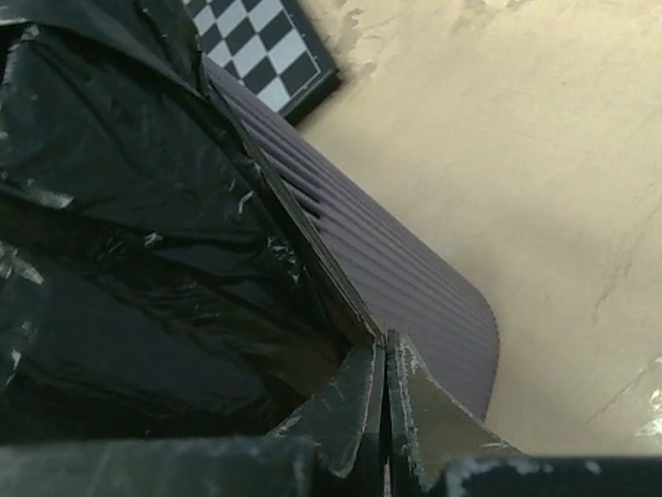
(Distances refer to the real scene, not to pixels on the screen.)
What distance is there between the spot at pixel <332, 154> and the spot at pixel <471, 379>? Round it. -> 25 cm.
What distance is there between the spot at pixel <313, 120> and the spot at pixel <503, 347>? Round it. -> 28 cm.
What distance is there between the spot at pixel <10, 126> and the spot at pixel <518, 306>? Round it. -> 30 cm.
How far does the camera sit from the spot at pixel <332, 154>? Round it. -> 49 cm.
